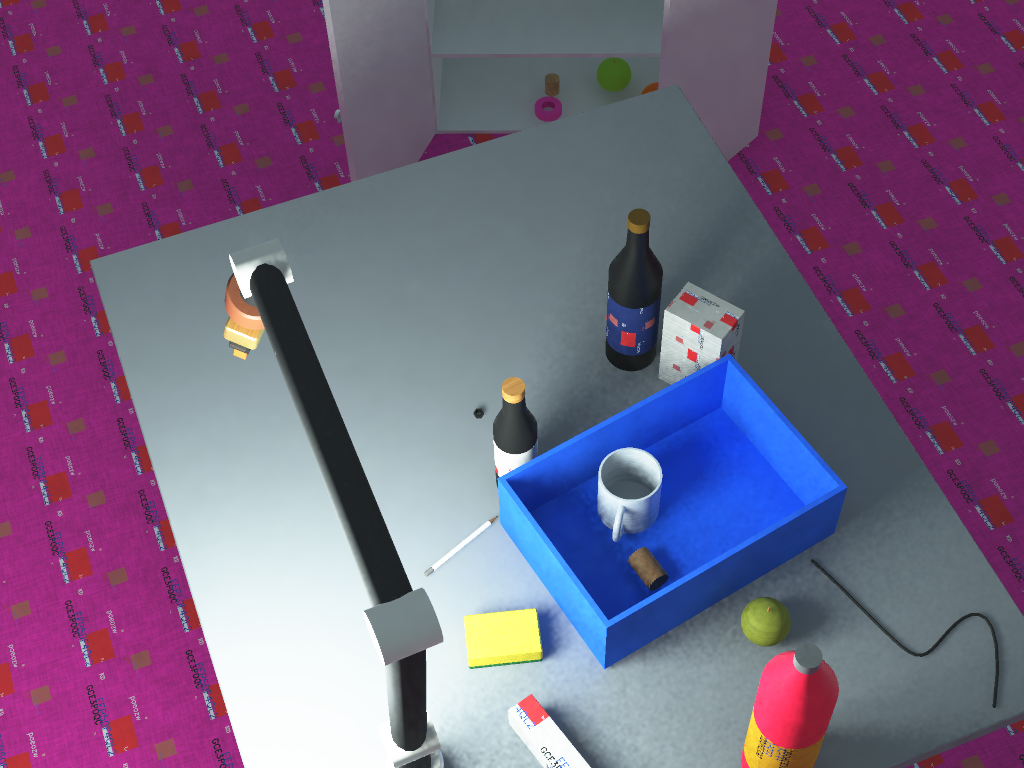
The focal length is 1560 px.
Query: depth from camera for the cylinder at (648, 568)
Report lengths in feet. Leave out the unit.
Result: 6.8
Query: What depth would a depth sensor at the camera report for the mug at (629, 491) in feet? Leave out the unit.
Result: 7.2
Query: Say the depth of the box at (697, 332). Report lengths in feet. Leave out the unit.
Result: 7.1
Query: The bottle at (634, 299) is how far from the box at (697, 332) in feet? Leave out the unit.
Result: 0.3
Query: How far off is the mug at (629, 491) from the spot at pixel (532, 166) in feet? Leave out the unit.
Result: 2.1
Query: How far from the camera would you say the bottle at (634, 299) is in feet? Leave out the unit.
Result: 7.1
